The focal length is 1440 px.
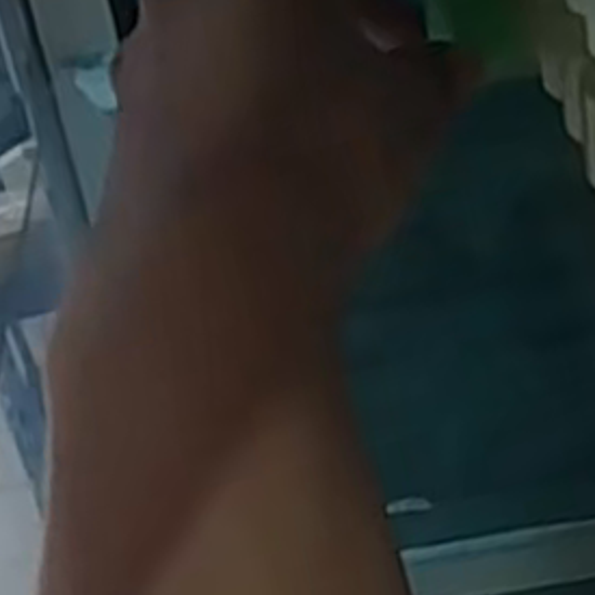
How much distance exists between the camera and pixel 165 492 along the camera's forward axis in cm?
19.9

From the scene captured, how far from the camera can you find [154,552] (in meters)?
0.193

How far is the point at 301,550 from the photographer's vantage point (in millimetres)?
190

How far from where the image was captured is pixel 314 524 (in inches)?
7.58

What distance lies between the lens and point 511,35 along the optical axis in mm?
354

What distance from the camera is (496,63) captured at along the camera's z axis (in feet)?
1.163

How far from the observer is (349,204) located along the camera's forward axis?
0.251 metres

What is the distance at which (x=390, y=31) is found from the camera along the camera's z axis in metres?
0.361
